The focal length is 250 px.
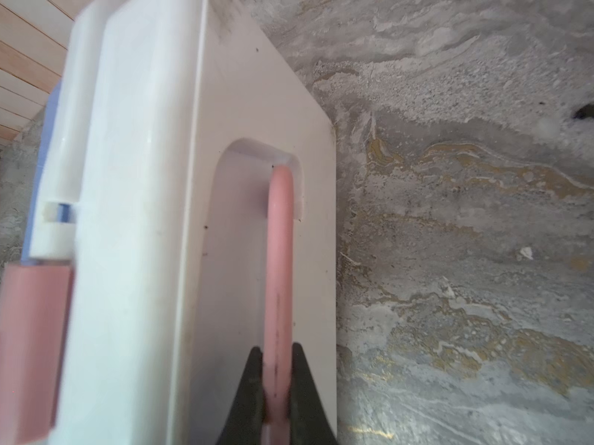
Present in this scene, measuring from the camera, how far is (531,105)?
0.563 feet

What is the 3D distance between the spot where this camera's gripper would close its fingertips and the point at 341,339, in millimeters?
115

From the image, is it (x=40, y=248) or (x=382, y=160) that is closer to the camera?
(x=40, y=248)

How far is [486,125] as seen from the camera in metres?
0.179

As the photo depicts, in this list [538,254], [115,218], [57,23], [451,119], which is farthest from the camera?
[57,23]

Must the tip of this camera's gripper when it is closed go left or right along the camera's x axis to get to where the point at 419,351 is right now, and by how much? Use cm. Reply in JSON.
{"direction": "right", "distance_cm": 9.2}

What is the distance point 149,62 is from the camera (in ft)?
0.238

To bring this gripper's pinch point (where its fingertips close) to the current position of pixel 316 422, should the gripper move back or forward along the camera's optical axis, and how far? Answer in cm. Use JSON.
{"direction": "back", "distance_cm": 3.2}

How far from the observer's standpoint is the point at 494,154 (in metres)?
0.175

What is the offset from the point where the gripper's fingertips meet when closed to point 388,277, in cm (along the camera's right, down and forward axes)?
(7.7, -1.2, 9.4)

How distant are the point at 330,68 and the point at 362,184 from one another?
10.7 cm

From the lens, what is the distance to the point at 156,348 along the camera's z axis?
6.2cm

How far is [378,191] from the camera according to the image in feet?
0.653

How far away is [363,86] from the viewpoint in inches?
8.41

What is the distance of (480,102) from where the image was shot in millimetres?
182

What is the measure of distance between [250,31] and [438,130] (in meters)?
0.149

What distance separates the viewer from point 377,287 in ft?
0.625

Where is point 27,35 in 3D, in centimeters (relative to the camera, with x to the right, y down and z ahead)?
(-49.3, -32.2, 39.3)

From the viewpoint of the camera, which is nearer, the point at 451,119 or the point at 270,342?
the point at 270,342

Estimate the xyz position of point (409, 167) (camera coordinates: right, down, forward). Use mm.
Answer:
(81, -38, 193)

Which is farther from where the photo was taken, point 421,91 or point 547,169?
point 421,91

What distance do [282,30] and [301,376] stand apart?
29.1 cm

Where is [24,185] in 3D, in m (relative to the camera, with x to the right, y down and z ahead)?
(-0.602, -0.078, 0.480)

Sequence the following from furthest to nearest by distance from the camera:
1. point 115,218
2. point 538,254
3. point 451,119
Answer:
point 451,119 → point 538,254 → point 115,218

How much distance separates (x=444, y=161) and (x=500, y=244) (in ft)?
0.195

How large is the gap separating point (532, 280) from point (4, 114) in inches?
37.57

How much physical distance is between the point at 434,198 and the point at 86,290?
199 mm
